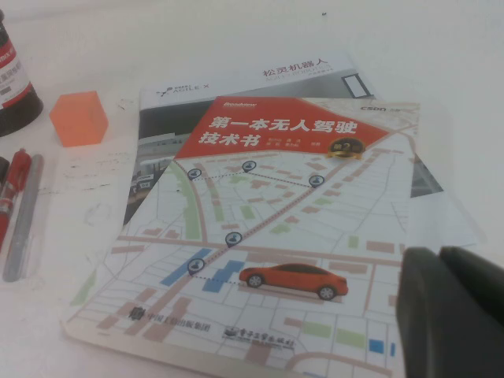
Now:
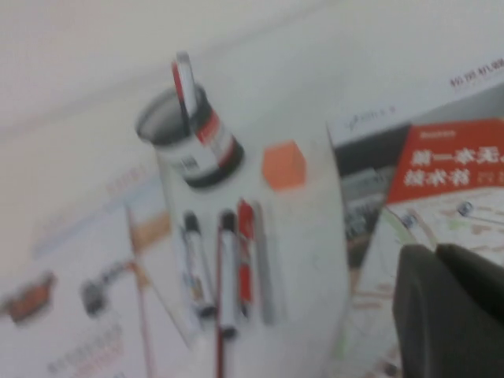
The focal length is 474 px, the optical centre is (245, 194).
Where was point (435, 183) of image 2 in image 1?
[227, 144]
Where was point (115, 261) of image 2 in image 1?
out of view
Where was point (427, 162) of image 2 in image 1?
[224, 127]
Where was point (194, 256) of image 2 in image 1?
out of view
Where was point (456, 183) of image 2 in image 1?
[246, 145]
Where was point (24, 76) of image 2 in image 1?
out of view
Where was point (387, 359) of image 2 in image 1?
[135, 302]
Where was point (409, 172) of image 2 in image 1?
[206, 133]
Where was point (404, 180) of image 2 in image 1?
[199, 140]
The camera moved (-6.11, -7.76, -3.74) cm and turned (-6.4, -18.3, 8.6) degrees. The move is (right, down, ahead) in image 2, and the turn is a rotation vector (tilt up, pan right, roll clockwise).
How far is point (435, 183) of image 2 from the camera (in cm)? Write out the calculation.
Same point in image 1: (227, 144)
Lens distortion: small
With the camera's turn undone = (227, 144) rotated by (6.4, 18.3, -8.6) degrees = (371, 78)
Parallax in y = 78 - 183 = -105 px
Pixels from centre = 78 - 194 = -116 px
Depth = (focal length × move down - pixels from centre × move ahead) / parallax = (474 × (-7.76) - (-116) × (-3.74)) / (-105) = (-3678.24 - 433.84) / (-105) = -4112.08 / (-105) = 39.2 cm
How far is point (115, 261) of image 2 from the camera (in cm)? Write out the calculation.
Same point in image 1: out of view, so can't triangulate
Depth ≈ 55.5 cm
